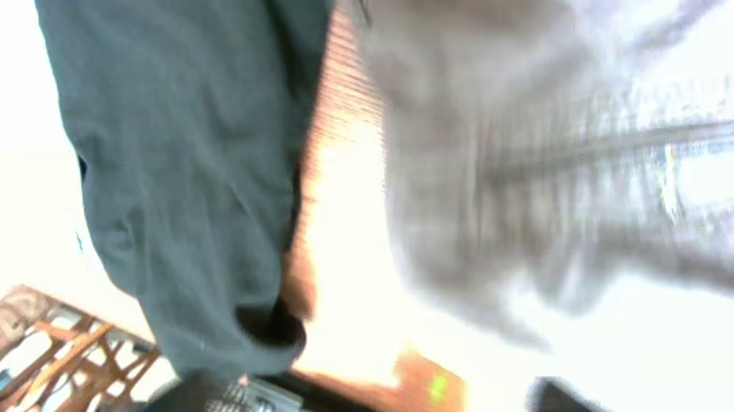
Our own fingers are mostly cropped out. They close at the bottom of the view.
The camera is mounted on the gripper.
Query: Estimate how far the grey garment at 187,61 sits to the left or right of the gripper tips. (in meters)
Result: 0.078 to the left
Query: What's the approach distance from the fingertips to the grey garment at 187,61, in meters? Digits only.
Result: 0.129
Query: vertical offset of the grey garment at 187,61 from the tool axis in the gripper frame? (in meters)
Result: 0.055 up
